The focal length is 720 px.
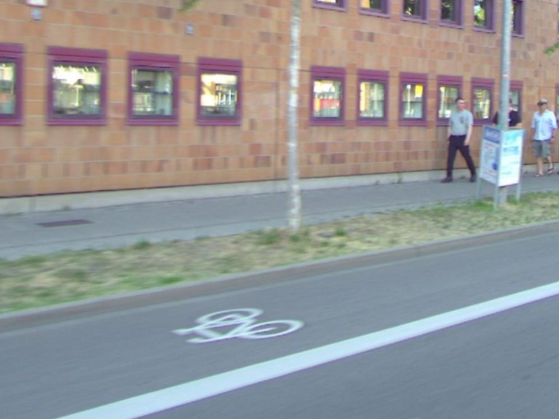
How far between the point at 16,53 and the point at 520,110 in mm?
9763

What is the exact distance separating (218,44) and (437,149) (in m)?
5.82

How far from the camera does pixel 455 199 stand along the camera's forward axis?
38.7ft

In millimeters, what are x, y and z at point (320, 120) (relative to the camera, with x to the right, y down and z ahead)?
(721, -1510, 12687)

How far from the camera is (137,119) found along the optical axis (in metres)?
10.3

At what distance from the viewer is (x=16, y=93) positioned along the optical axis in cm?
912

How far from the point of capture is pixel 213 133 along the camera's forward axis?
11.2 meters

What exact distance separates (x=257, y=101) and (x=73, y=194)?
136 inches

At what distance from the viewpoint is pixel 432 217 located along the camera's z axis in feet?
33.9

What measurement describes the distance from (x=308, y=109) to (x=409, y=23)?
10.3 ft

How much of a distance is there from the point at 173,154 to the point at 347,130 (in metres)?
3.75

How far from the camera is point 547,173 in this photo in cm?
1646

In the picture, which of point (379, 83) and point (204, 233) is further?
point (379, 83)

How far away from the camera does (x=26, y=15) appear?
9.08 meters

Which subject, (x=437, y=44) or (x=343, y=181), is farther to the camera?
(x=437, y=44)

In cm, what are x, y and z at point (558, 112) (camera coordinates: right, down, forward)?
(630, -212, 1630)

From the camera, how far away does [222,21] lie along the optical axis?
1108 cm

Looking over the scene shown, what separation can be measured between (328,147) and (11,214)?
577 centimetres

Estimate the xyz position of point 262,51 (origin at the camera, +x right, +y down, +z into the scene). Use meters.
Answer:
(-0.28, -2.50, 11.65)

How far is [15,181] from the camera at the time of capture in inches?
365

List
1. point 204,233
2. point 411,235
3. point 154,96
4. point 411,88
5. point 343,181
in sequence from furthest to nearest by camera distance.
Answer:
point 411,88
point 343,181
point 154,96
point 411,235
point 204,233

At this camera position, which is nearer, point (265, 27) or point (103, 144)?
point (103, 144)

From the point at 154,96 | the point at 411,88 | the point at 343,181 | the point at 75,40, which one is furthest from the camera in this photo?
the point at 411,88
